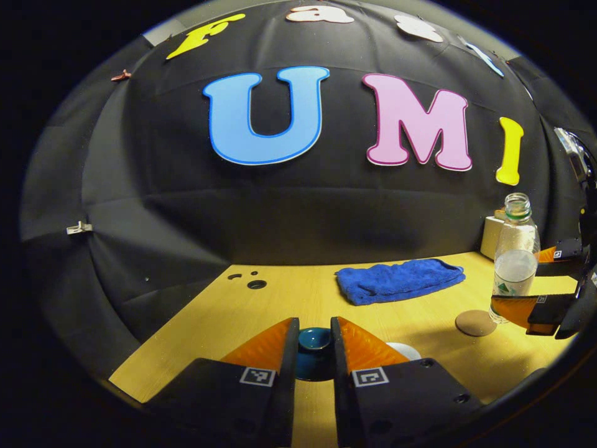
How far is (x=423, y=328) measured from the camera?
25.2 centimetres

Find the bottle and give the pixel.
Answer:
[514, 258]

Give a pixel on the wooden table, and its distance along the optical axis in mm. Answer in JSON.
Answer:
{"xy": [298, 299], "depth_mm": 429}

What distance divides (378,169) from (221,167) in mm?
395

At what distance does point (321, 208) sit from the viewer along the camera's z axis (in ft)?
1.634

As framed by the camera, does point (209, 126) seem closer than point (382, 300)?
No

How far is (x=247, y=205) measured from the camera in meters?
0.507

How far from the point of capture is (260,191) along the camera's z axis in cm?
49.0

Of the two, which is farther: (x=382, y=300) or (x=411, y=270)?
(x=411, y=270)

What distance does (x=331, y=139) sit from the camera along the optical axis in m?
0.427

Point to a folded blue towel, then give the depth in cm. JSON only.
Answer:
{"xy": [398, 280], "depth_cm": 41.4}

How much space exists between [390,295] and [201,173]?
1.863 feet

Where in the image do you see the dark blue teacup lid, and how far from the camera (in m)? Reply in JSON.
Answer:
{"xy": [314, 344], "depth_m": 0.108}

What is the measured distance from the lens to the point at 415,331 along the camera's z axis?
253 millimetres

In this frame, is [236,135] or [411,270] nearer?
[236,135]

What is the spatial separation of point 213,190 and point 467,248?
32.83 inches

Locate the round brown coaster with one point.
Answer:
(475, 323)

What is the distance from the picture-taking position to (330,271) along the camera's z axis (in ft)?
1.858

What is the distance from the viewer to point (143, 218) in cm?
48.1

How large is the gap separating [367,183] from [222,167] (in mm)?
368

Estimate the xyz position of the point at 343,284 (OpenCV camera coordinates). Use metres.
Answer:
(0.107, 0.164, 0.445)

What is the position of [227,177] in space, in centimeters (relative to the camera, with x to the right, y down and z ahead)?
(-18.2, -13.6, 47.0)
